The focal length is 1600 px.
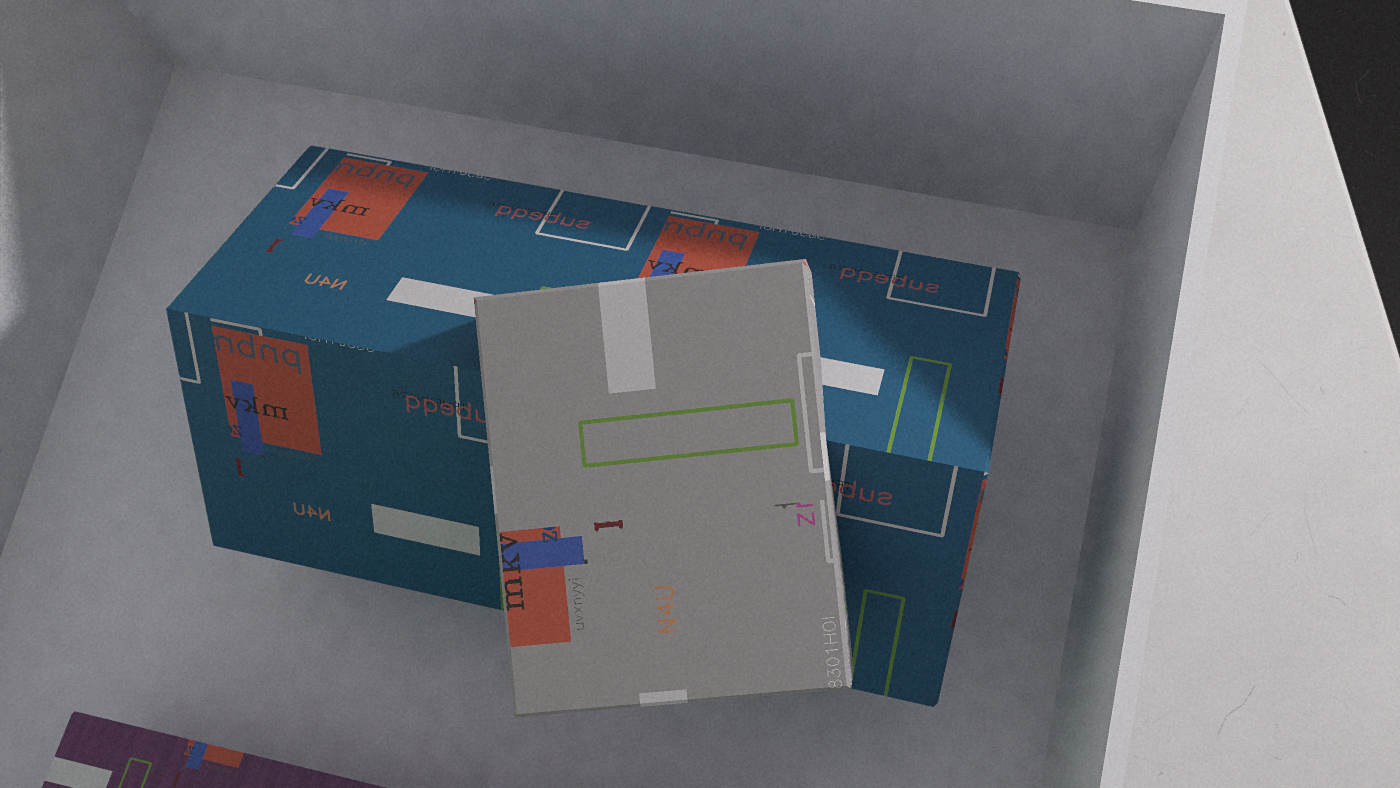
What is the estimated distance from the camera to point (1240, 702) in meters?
0.410

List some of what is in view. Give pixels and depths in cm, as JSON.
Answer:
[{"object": "box", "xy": [663, 490], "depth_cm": 32.7}]

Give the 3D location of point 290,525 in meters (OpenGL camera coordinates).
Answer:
(-0.100, -0.032, -0.390)

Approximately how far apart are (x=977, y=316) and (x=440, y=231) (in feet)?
0.422

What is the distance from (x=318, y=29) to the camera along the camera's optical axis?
445 millimetres

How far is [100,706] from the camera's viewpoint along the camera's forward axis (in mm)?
436

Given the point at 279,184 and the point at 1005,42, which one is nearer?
the point at 1005,42

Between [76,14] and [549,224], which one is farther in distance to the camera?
[76,14]

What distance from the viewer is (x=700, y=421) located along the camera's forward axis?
1.071 ft

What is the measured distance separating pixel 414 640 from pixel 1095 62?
23.0 cm

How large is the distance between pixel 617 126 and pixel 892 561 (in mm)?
173

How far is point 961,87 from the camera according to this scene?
392mm

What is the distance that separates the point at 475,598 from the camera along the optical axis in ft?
1.277

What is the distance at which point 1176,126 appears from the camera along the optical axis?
0.386m

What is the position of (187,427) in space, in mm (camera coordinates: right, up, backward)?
(-146, -10, -458)

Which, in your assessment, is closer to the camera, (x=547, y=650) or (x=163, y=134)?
(x=547, y=650)

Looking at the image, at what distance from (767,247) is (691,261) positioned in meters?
0.020

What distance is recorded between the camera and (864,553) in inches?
13.72
